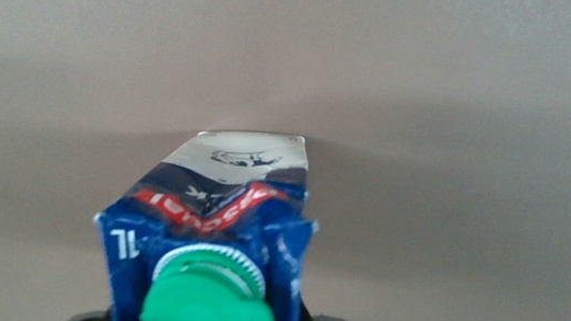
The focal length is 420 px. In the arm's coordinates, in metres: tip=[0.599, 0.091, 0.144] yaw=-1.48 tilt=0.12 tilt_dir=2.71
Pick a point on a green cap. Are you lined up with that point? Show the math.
Green cap: at (207, 319)
Where the gripper would land: (214, 295)
Offset right in the image: about 0.005 m
Offset up in the image: about 0.027 m, ignoring height (the point only appears below the landing spot because of the viewpoint)
Image right, in the arm's axes = (cos(yaw), sin(yaw)) = (cos(-1.48), sin(-1.48)) = (0.091, -0.996)
Image up, in the arm's axes = (-sin(yaw), cos(yaw)) = (0.996, 0.091)
Move = offset right * image right + offset up * image up = 0.005 * (0.091, -0.996) + 0.027 * (0.996, 0.091) = (0.027, -0.003) m
New position = tip + move = (0.599, 0.091) + (0.027, -0.003) = (0.626, 0.088) m
Length of the move = sqrt(0.027^2 + (-0.003)^2) = 0.027 m
Lined up (within 0.02 m)? 0.027 >= 0.02, so no
